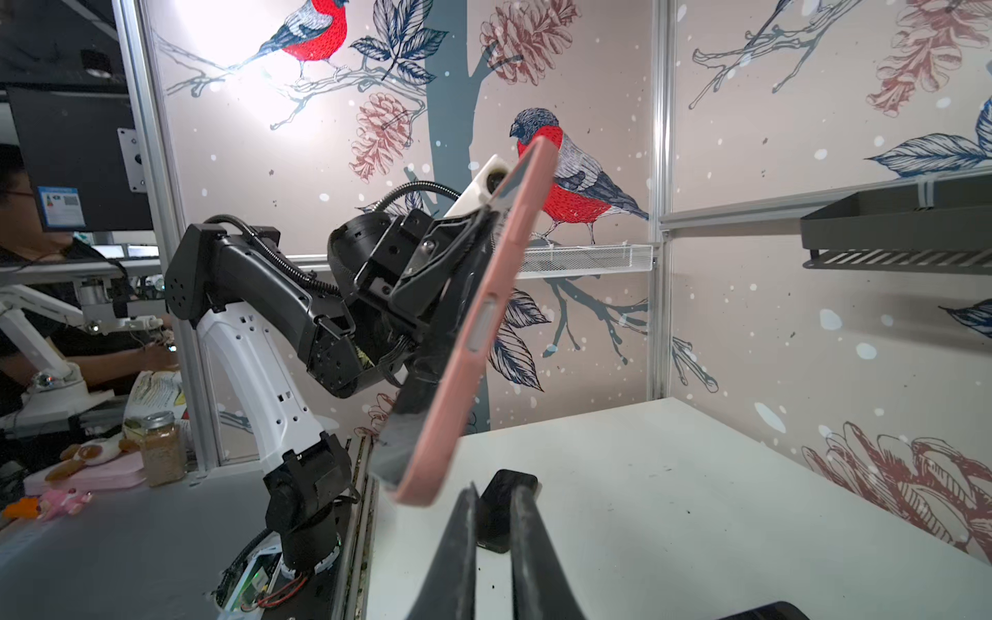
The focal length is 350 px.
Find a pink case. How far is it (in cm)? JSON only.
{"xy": [452, 401], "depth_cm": 9.8}
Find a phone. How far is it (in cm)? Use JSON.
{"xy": [494, 507], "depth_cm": 52.4}
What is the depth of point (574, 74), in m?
0.789
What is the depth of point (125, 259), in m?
0.693
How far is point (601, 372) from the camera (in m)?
0.896
